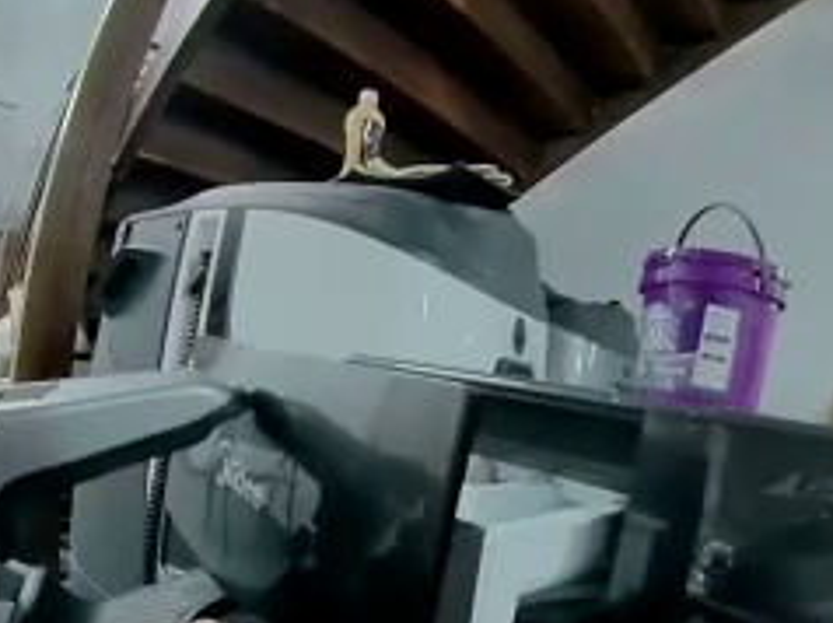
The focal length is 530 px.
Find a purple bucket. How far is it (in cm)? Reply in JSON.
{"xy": [708, 320], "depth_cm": 50.5}
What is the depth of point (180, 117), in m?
1.26
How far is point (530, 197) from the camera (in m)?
1.87
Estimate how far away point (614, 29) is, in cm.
135.9
